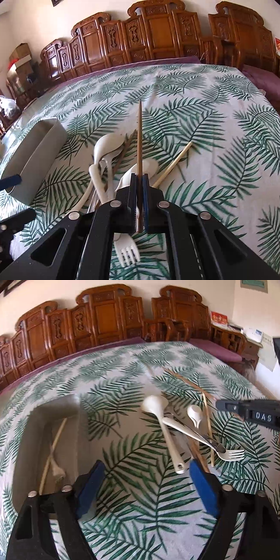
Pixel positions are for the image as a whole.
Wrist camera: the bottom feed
Input: Find the distance between the metal fork at pixel (231, 455) and the grey organizer tray at pixel (38, 435). Give it in inches. Round it. Just the number.
Output: 14
Input: Calculate the distance from the light chopstick at pixel (58, 435) to the small white spoon at pixel (195, 413). Give it in inches. Round it. Just the number.
Output: 10
Input: I want to know how far the big white ladle at pixel (158, 418) is from pixel (129, 345). Give it in inches. Round it. Just the number.
Output: 20
